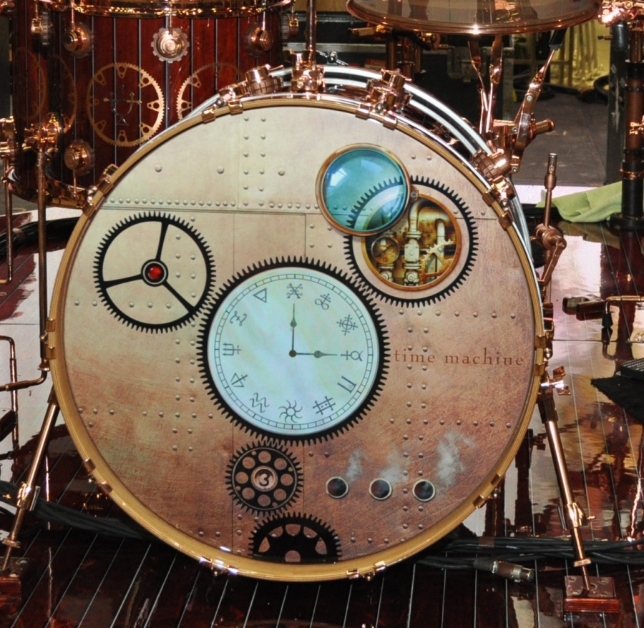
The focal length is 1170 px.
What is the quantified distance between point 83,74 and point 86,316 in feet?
3.19

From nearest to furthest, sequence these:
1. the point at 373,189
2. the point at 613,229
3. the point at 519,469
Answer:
the point at 373,189
the point at 519,469
the point at 613,229

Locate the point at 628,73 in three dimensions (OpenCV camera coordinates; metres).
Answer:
(1.36, -1.06, 5.17)

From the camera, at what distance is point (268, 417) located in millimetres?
2439

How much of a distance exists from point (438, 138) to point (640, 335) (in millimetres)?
1994

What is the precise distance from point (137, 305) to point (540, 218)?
3.52 metres

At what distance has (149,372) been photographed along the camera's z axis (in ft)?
8.01

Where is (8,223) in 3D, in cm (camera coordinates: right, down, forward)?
(-87, -25, 324)

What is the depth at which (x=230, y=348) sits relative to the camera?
2.42 m

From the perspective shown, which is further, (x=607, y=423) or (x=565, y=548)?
(x=607, y=423)

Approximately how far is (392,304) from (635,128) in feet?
9.86

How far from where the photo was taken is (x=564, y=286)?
15.2ft

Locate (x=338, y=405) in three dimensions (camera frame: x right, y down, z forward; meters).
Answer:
(0.03, 0.19, 2.42)

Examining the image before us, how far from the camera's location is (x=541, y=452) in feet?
10.6

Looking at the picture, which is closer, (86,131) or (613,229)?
(86,131)

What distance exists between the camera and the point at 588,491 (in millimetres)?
2977

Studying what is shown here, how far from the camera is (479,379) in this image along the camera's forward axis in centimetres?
238

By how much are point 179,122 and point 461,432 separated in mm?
850

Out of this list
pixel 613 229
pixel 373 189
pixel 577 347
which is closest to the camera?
pixel 373 189

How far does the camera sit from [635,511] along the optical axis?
288 cm

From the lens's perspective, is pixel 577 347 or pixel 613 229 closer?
pixel 577 347

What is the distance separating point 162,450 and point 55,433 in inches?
38.7

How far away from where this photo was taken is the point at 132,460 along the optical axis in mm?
2484
